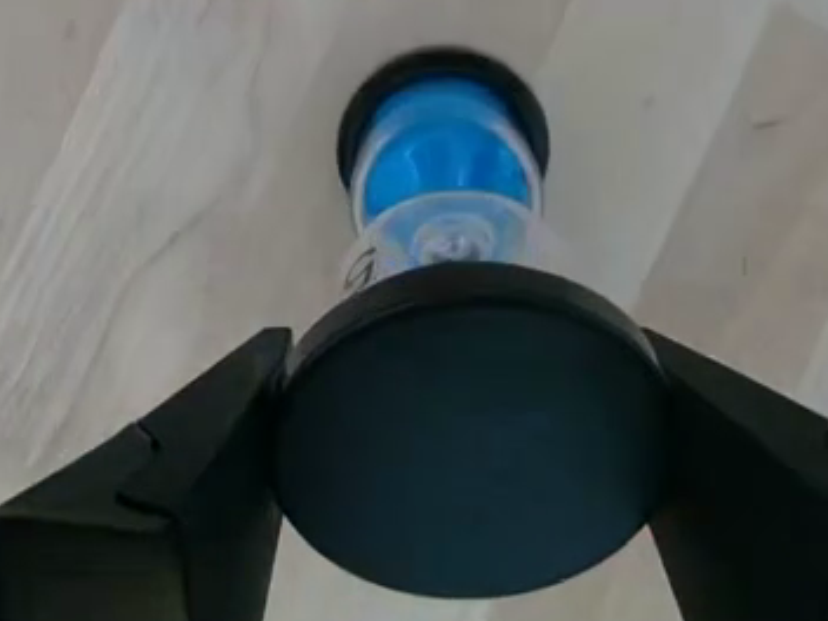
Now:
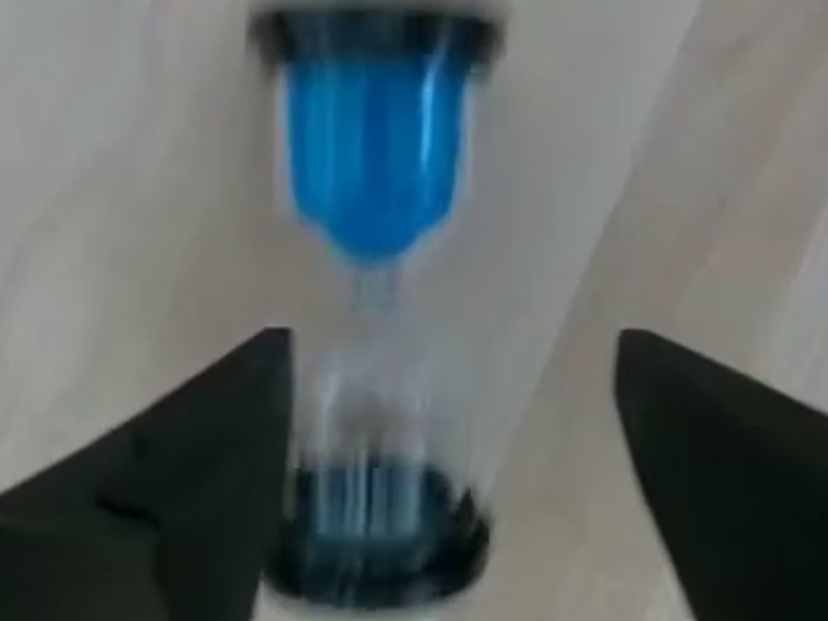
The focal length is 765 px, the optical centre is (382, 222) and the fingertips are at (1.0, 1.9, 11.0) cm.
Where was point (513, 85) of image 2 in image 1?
[563, 156]
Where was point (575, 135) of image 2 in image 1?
[618, 201]
